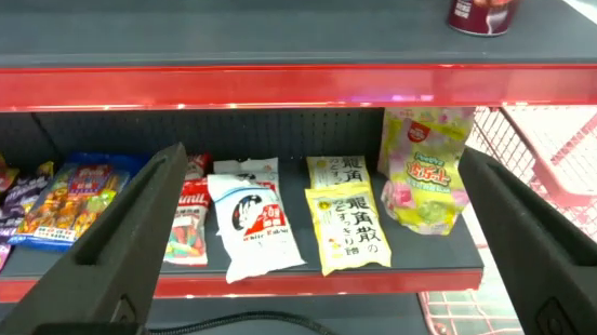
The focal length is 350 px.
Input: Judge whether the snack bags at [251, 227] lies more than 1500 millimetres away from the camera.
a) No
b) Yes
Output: a
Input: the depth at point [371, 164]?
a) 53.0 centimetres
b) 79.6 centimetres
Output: b
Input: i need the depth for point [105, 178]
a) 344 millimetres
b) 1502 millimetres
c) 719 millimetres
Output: c
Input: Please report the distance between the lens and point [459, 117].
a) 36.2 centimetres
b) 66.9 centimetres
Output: b
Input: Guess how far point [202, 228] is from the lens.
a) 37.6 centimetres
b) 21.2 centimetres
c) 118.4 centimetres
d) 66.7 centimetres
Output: d
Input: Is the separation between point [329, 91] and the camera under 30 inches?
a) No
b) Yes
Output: b
